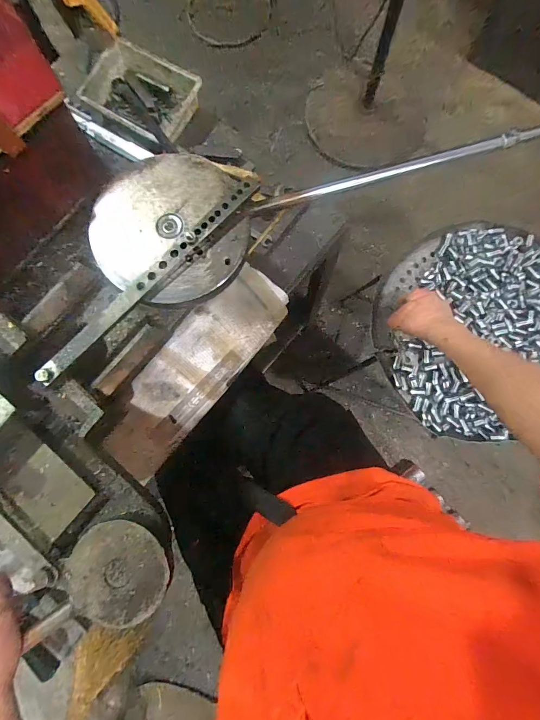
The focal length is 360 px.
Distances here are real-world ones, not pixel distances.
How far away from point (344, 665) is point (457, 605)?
7.1 cm

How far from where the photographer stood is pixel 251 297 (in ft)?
1.753

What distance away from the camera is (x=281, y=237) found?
58.7 centimetres

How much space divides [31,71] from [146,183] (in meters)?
0.157

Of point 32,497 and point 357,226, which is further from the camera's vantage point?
point 357,226

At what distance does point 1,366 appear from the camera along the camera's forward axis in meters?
0.404

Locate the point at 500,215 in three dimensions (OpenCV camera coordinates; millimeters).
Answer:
(1087, -680, 1682)

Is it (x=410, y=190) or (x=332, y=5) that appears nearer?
(x=332, y=5)

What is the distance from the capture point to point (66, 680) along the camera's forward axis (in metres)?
1.157

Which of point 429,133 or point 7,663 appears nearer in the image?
point 7,663

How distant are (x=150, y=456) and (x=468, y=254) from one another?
0.650 meters

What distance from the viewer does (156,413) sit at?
1.729ft

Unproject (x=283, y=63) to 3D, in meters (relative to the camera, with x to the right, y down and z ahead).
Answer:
(0.047, -1.048, 1.261)

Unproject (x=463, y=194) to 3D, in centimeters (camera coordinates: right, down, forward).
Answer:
(95.5, -81.8, 175.8)

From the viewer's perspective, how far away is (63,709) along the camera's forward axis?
3.725ft

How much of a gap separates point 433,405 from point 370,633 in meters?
0.481

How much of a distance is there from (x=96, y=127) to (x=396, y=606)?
2.547 feet

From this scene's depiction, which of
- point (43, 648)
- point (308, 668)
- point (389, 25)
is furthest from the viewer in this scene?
point (389, 25)

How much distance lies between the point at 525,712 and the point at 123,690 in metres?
1.501

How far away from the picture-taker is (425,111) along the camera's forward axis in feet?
4.704

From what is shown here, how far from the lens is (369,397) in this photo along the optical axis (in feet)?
4.149

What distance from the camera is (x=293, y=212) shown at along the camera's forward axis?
574mm

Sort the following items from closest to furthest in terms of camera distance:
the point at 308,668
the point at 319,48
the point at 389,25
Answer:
the point at 308,668 → the point at 389,25 → the point at 319,48
